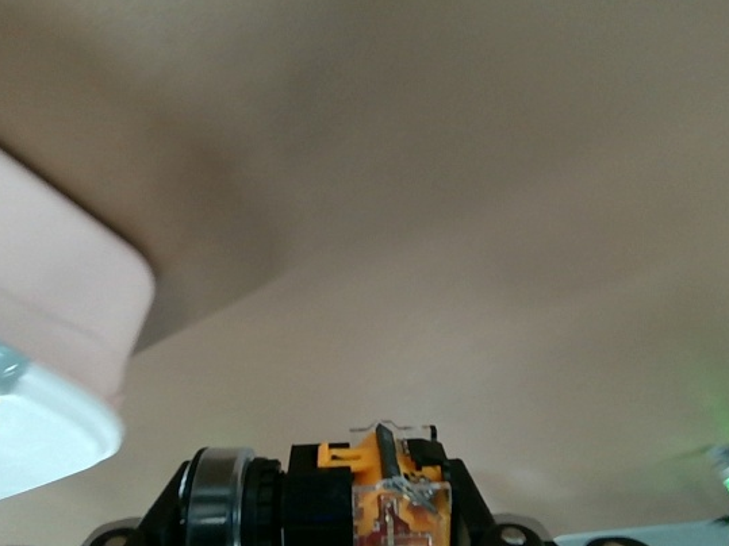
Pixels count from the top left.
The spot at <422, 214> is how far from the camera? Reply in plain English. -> It's roughly 35.8 cm from the lens.
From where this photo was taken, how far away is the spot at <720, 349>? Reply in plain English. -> Somewhere near 42.1 cm.
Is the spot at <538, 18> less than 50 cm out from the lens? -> Yes
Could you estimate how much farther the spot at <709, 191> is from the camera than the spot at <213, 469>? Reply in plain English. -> 18.6 cm.
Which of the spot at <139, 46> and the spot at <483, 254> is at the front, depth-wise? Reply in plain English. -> The spot at <139, 46> is nearer the lens.
